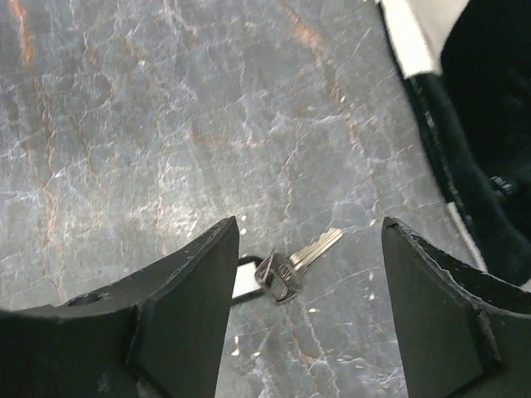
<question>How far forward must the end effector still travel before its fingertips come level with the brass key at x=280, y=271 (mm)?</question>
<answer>12 millimeters.</answer>
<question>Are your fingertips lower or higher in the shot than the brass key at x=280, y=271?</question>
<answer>Higher.</answer>
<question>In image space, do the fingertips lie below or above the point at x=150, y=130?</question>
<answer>Below.</answer>
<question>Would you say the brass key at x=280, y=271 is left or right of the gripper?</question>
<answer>Left.</answer>
